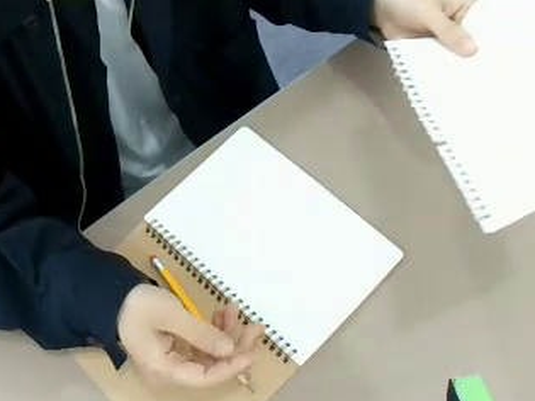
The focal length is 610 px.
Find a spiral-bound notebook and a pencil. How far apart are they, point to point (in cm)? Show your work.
Spiral-bound notebook: pixel (252, 237), depth ~ 57.7 cm
Pencil: pixel (158, 265), depth ~ 57.7 cm
Gap in the image plane ~ 9.2 cm
Depth gap = 57.7 - 57.7 = 0.0 cm
Distance = sqrt(gap in the image plane**2 + depth gap**2) = sqrt(9.2**2 + 0.0**2) = 9.2 cm
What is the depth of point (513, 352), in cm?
49.9
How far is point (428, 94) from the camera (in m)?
0.48
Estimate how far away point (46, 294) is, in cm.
52.1
